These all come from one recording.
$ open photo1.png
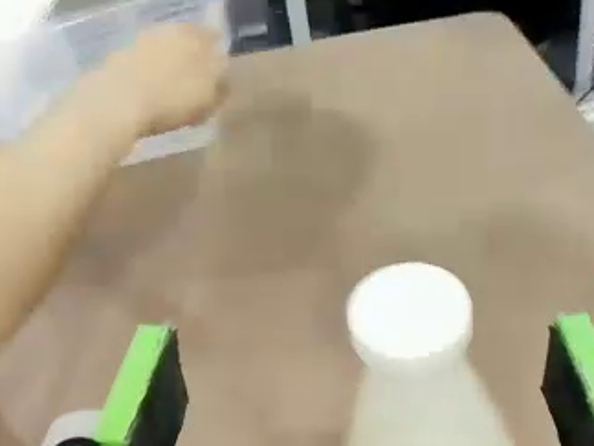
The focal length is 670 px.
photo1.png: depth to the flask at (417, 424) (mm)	284
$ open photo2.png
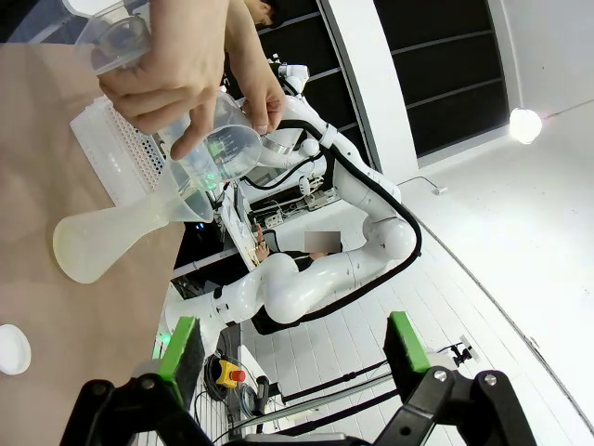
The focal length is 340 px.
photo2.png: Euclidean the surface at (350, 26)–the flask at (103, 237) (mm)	4607
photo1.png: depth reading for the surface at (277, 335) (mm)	491
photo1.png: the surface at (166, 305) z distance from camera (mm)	535
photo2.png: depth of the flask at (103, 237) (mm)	401
